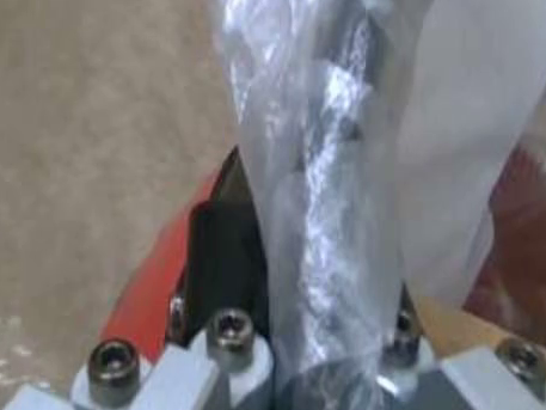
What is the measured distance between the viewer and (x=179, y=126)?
55.8cm

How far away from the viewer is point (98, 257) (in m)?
0.481

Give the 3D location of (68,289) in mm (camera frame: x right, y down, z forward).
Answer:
(-165, 51, 460)

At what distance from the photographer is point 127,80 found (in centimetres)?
55.2

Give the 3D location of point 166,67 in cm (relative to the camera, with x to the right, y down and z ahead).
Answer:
(-10.7, -10.4, 57.5)

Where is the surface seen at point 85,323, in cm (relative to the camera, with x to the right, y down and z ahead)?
(-15.0, 7.1, 45.7)

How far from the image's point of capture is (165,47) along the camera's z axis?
58.3 centimetres

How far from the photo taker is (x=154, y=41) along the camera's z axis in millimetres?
580

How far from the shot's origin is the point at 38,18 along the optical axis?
53.5 cm

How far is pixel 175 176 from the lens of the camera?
53.7 centimetres

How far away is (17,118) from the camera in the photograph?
1.614 ft

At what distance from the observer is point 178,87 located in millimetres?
572
